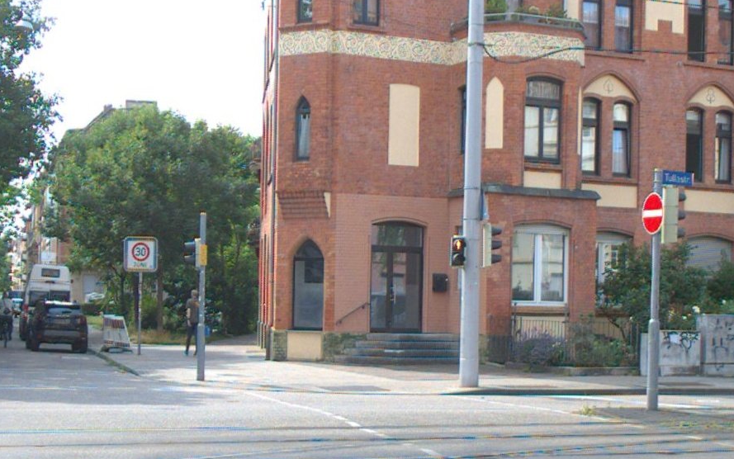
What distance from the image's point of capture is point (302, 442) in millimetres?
14759

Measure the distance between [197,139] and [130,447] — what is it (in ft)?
137

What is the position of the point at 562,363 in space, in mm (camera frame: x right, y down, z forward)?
(4601, 3024, 31567)

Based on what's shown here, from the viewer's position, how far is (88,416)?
55.6 feet

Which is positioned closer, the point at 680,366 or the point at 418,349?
the point at 680,366

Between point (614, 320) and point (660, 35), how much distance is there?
8.37 metres

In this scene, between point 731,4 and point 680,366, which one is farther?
point 731,4

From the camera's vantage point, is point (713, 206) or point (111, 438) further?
point (713, 206)

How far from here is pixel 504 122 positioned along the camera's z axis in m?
34.8

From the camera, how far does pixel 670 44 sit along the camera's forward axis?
130ft

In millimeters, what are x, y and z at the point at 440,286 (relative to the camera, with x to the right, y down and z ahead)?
(1950, 1472, 35807)

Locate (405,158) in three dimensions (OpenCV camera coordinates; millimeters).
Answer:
(1019, -1800, 35561)

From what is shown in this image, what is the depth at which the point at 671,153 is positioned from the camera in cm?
3935

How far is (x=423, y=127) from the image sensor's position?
35.8 m

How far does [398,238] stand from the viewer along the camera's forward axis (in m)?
40.7

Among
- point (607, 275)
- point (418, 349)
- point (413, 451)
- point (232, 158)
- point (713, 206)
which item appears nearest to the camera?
point (413, 451)

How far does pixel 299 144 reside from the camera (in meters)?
35.1

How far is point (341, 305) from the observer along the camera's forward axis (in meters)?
34.6

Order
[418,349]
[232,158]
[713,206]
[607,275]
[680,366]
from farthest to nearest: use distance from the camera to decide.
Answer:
1. [232,158]
2. [713,206]
3. [607,275]
4. [418,349]
5. [680,366]

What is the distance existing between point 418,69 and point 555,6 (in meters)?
4.59

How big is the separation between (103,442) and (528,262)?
980 inches

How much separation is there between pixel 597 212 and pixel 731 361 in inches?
292

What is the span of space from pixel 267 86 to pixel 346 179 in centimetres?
997
